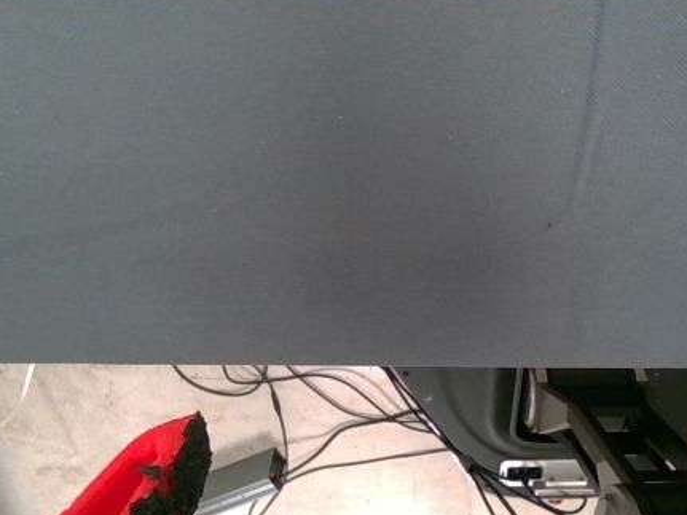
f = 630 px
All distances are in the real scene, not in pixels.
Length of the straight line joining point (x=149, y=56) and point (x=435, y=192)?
4.2 inches
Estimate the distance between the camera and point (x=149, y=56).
8.5 inches
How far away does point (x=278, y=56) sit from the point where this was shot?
8.4 inches
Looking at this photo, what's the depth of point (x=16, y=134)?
9.0 inches
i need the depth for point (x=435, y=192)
9.0 inches
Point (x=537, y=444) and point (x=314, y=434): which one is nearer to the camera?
point (x=537, y=444)
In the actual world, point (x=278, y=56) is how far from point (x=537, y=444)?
35.3 inches
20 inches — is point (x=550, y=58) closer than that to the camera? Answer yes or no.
yes
